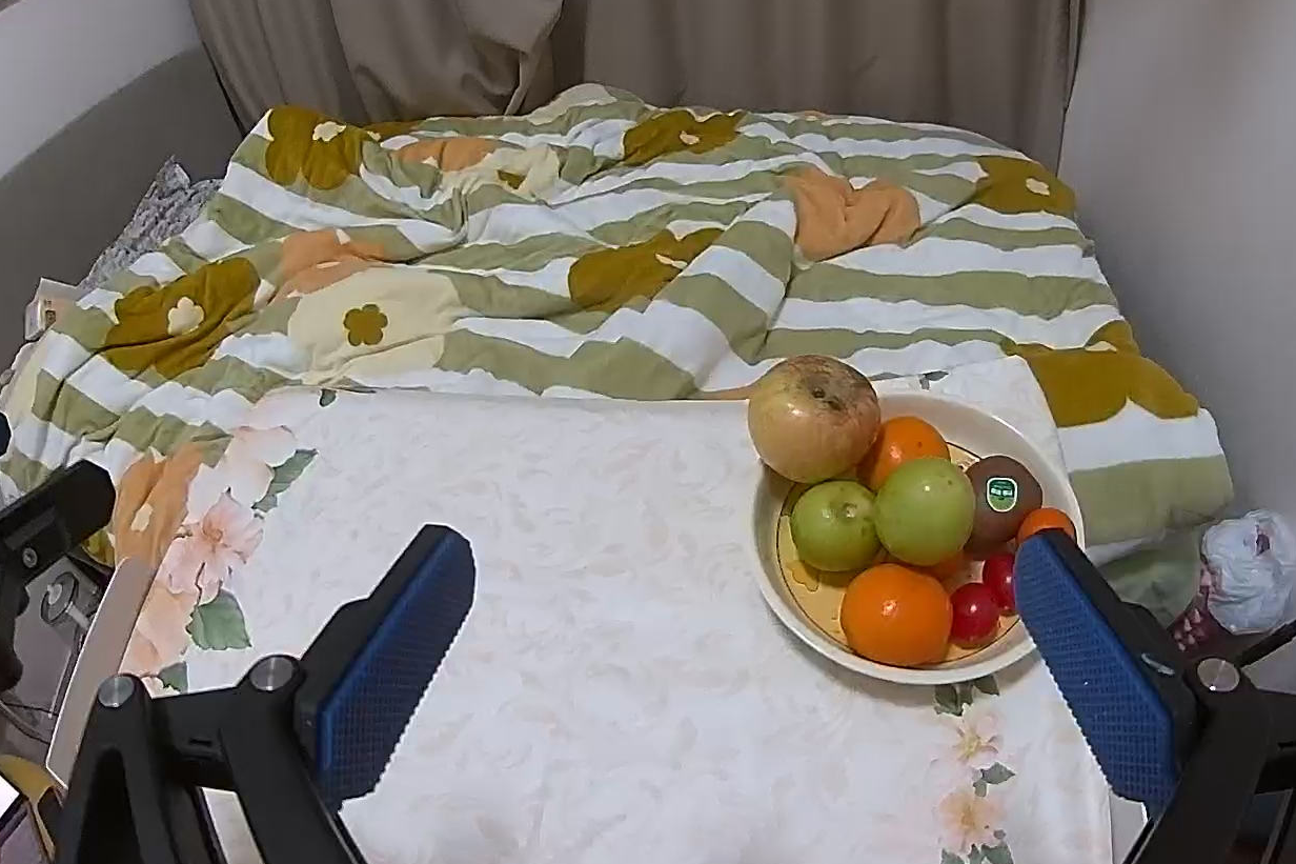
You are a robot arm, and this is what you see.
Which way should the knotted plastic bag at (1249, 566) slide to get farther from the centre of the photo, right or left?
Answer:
right
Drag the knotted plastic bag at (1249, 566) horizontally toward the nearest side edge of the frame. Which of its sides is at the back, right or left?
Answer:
left
